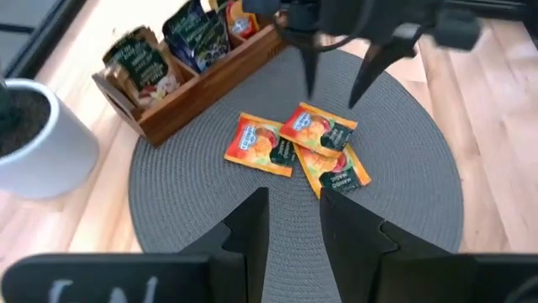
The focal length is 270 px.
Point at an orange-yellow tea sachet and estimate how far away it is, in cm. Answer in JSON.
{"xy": [258, 150], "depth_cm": 30.9}
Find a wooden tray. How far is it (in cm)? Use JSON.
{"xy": [155, 122], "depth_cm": 28.3}
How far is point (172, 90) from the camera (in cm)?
29.9
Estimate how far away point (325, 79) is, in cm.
37.2
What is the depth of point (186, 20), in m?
0.301
